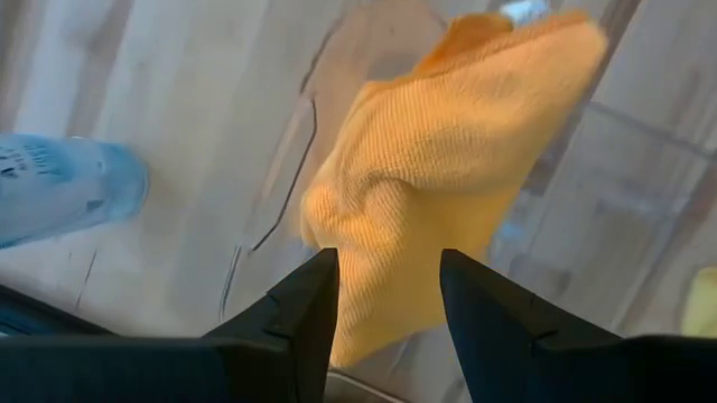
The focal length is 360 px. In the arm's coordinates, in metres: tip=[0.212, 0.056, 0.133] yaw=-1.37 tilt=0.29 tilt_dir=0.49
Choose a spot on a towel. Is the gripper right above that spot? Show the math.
Towel: pixel (448, 168)
Spot straight below the gripper: (394, 236)
Error right in the image ≈ 0.024 m
Error up in the image ≈ 0.031 m
Image right, in the arm's axes = (cos(yaw), sin(yaw)) = (cos(-1.37), sin(-1.37)) = (0.199, -0.980)
Image up, in the arm's axes = (-sin(yaw), cos(yaw)) = (0.980, 0.199)
Move = error right · image right + error up · image up = 0.024 · (0.199, -0.980) + 0.031 · (0.980, 0.199) = (0.035, -0.017) m
Target = tip + move = (0.212, 0.056) + (0.035, -0.017) = (0.247, 0.039) m
Distance to move = √(0.035² + (-0.017)²) = 0.039 m
Lined up (within 0.02 m)? 0.039 ≥ 0.02, so no
